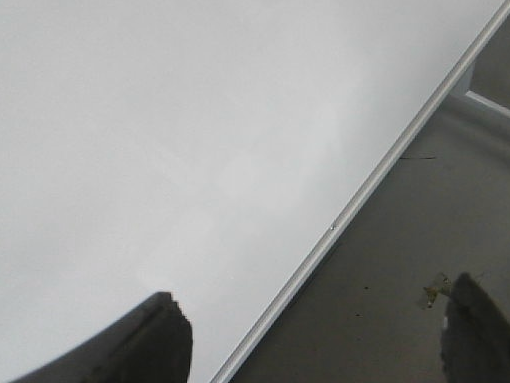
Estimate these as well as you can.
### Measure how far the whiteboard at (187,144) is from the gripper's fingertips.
roughly 29 cm

